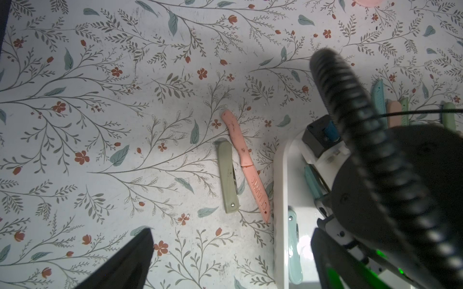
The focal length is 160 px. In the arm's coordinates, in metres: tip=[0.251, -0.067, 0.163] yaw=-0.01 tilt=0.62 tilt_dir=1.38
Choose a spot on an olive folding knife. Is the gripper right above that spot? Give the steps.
Olive folding knife: at (227, 177)
Going straight down, the gripper lands at: (218, 194)
Offset right in the image ≈ 0.013 m
Offset up in the image ≈ 0.024 m
Image right, in the arm's axes = (cos(yaw), sin(yaw)) = (cos(-0.01), sin(-0.01)) = (1.000, -0.010)
Image up, in the arm's axes = (-sin(yaw), cos(yaw)) = (0.010, 1.000)
Move = offset right · image right + offset up · image up = 0.013 · (1.000, -0.010) + 0.024 · (0.010, 1.000) = (0.013, 0.024) m
New position = tip + move = (0.251, -0.067) + (0.013, 0.024) = (0.264, -0.043) m
Length of the move = √(0.013² + 0.024²) = 0.027 m
Lined up (within 0.02 m)? 0.027 ≥ 0.02, so no
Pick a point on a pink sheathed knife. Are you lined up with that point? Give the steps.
Pink sheathed knife: at (247, 165)
Going straight down, the gripper lands at: (218, 194)
Offset right in the image ≈ 0.043 m
Offset up in the image ≈ 0.041 m
Image right, in the arm's axes = (cos(yaw), sin(yaw)) = (cos(-0.01), sin(-0.01)) = (1.000, -0.010)
Image up, in the arm's axes = (-sin(yaw), cos(yaw)) = (0.010, 1.000)
Move = offset right · image right + offset up · image up = 0.043 · (1.000, -0.010) + 0.041 · (0.010, 1.000) = (0.043, 0.041) m
New position = tip + move = (0.251, -0.067) + (0.043, 0.041) = (0.294, -0.026) m
Length of the move = √(0.043² + 0.041²) = 0.059 m
Lined up (within 0.02 m)? 0.059 ≥ 0.02, so no
